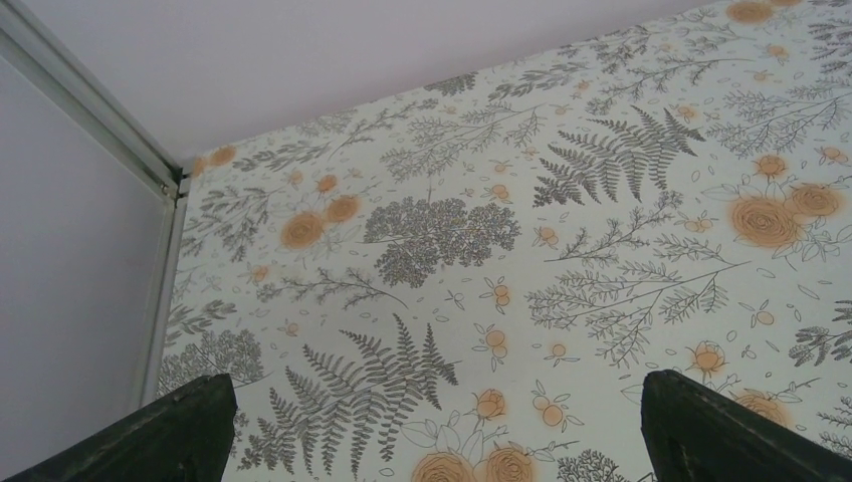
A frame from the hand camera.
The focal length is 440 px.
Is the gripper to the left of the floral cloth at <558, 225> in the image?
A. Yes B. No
A. Yes
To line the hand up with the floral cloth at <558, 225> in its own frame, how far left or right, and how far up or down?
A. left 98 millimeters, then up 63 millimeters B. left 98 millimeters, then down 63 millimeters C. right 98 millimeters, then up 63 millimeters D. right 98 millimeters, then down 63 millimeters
D. right 98 millimeters, then down 63 millimeters
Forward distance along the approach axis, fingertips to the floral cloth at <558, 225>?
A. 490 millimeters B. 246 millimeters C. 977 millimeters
B. 246 millimeters
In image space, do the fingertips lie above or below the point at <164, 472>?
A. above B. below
A. above
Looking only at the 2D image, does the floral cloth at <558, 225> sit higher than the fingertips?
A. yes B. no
A. yes
